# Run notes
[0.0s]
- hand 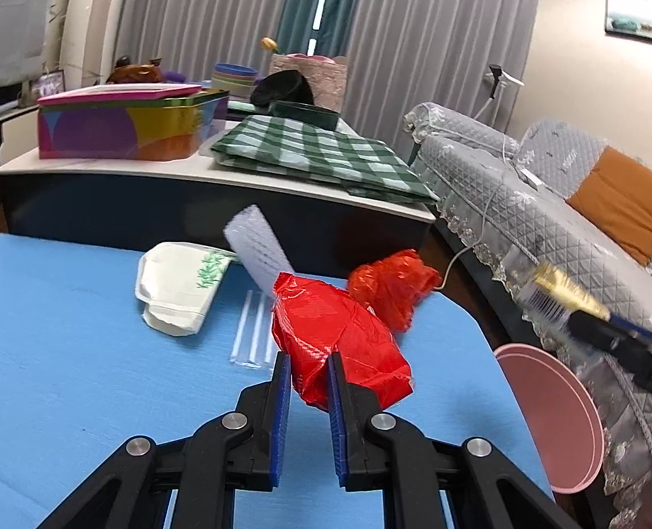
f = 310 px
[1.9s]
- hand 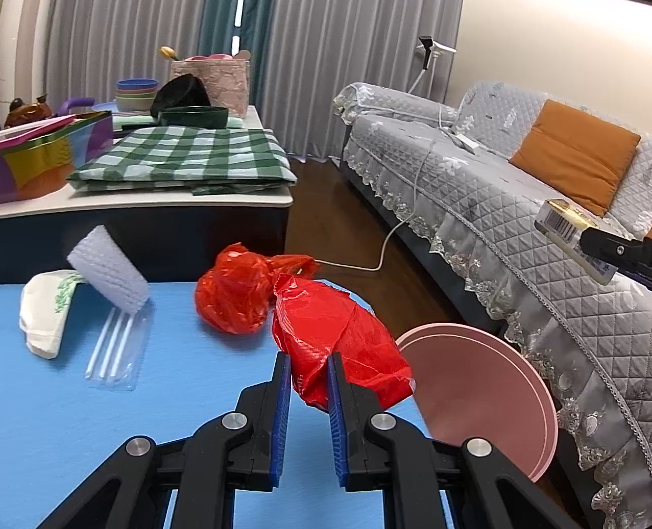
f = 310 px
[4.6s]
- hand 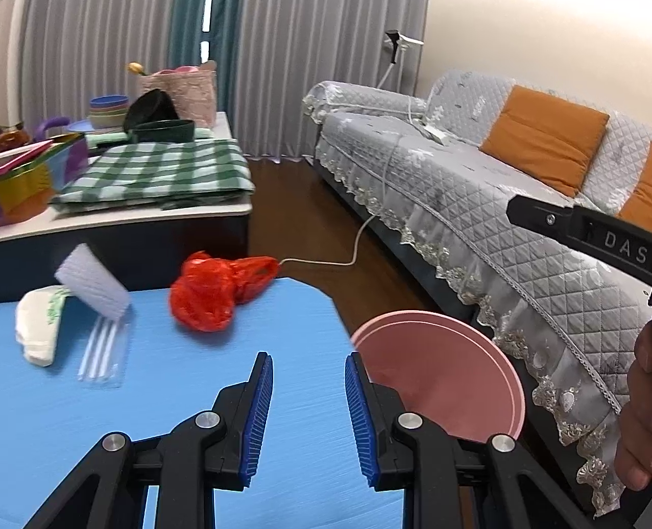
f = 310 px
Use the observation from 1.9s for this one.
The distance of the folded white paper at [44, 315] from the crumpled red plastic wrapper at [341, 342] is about 28 cm.
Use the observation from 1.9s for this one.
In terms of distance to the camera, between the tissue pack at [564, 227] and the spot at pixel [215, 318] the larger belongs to the spot at pixel [215, 318].
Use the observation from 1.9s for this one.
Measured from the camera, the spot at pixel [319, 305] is 15 cm away.
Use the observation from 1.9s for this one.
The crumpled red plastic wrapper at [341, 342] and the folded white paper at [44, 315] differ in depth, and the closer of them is the crumpled red plastic wrapper.
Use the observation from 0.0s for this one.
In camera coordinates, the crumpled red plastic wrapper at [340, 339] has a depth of 13 cm.
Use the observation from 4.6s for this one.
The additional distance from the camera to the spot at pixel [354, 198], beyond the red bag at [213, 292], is 95 cm.
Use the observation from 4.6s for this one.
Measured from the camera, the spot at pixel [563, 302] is 45 cm away.
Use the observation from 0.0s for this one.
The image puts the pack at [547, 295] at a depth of 16 cm.
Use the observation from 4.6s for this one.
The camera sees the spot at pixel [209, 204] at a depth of 34 cm.
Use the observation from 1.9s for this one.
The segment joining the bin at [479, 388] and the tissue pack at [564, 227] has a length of 33 cm.
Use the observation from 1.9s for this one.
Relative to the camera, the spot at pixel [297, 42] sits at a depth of 168 cm.
